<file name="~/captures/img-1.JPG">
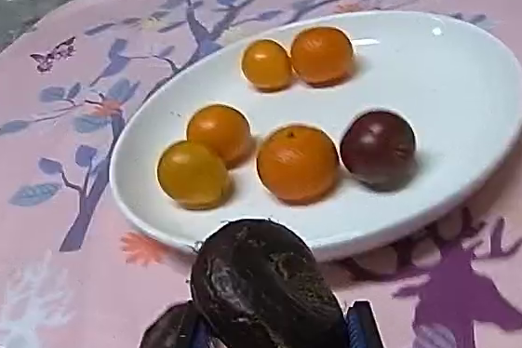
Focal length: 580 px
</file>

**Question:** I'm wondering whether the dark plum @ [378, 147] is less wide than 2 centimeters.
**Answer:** No

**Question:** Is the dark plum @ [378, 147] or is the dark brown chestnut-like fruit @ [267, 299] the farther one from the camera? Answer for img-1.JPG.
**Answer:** The dark plum

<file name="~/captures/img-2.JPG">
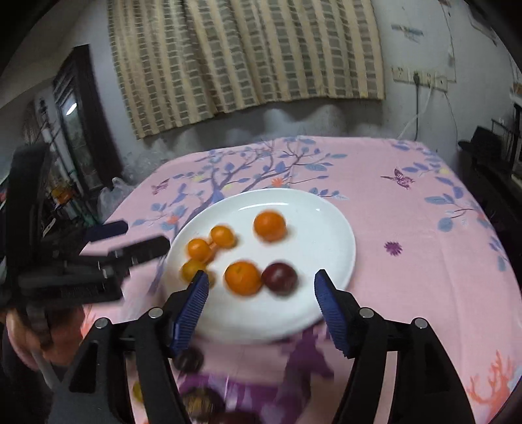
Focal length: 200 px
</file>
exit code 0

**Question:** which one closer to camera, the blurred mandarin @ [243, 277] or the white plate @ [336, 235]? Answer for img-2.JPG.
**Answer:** The blurred mandarin

